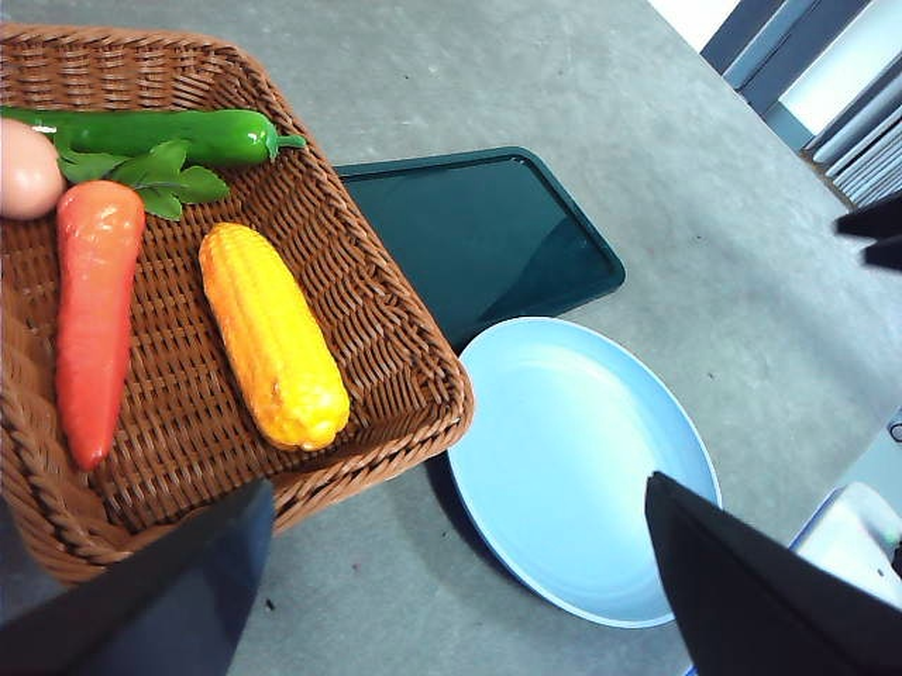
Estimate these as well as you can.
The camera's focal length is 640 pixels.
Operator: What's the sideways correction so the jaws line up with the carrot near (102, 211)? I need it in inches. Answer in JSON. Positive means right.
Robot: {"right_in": -6.7}
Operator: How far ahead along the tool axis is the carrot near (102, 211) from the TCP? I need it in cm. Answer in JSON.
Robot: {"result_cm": 20.0}
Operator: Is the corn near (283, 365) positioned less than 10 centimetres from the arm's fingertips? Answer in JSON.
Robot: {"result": false}
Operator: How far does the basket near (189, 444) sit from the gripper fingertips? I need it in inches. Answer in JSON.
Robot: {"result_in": 8.7}
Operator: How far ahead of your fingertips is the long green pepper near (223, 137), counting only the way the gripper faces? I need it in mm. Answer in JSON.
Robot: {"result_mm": 270}
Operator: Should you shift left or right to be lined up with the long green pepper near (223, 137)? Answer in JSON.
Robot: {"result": "left"}
